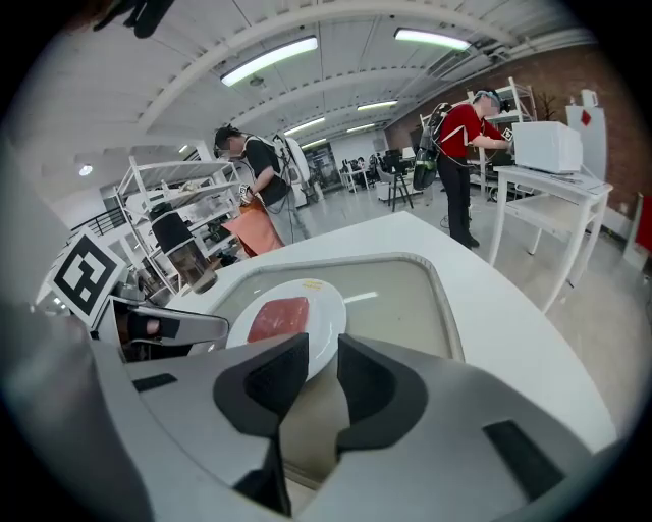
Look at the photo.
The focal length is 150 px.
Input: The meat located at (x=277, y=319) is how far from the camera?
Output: ~154 millimetres.
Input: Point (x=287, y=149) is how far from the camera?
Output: ~1120 millimetres.
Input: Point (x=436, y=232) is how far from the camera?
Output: ~243 millimetres.
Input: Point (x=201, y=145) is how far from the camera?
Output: ~2228 millimetres.
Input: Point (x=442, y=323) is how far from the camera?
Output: ~117 millimetres.
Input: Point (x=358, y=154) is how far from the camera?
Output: ~5032 millimetres.
